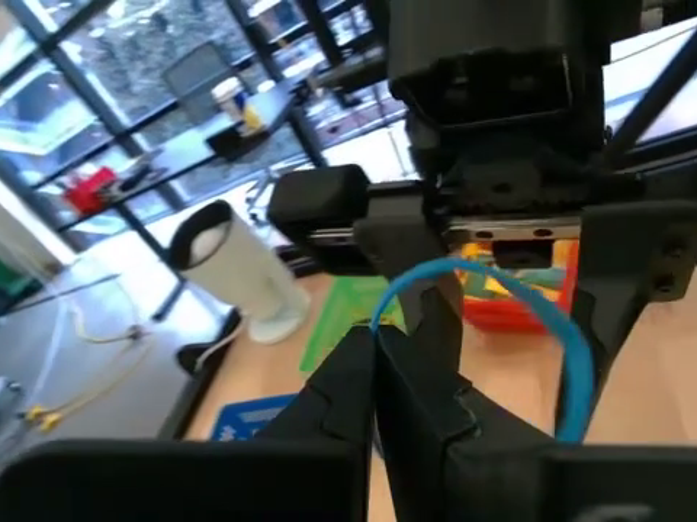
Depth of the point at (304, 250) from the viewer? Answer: 213mm
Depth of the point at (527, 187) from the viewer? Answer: 161mm
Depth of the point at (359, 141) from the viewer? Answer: 2955mm
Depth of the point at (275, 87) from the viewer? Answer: 2333mm
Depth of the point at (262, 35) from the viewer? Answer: 3115mm
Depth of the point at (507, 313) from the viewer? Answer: 452mm
